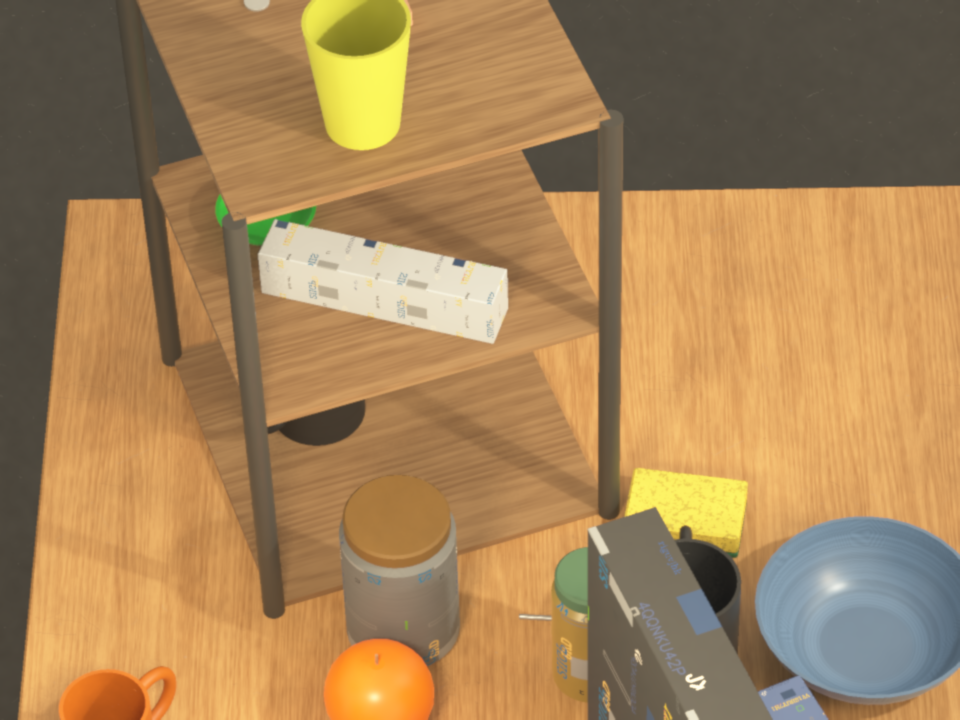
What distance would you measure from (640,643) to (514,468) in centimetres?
44.2

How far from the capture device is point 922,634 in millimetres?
2967

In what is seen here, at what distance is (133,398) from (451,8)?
0.525 m

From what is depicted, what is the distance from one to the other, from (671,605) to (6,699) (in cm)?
123.4

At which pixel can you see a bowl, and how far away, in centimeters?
(863, 609), 298.6 centimeters

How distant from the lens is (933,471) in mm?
3081

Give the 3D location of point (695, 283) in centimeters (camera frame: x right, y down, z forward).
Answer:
(18.2, -6.5, 322.1)

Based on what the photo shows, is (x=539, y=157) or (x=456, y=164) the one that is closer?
(x=456, y=164)

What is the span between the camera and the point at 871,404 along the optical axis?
3.129m

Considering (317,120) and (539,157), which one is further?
(539,157)

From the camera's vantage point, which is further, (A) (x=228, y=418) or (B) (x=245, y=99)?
(A) (x=228, y=418)

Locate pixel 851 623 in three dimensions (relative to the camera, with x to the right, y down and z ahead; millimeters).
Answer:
(290, 206, 2977)

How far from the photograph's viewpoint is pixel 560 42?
2.776 meters

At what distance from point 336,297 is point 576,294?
0.183 metres

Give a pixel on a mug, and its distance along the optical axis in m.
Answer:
(117, 696), 2.887 m

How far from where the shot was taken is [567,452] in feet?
10.150

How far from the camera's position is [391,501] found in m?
2.888

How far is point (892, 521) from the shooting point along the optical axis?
2.980m

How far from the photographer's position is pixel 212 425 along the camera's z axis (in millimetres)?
3121
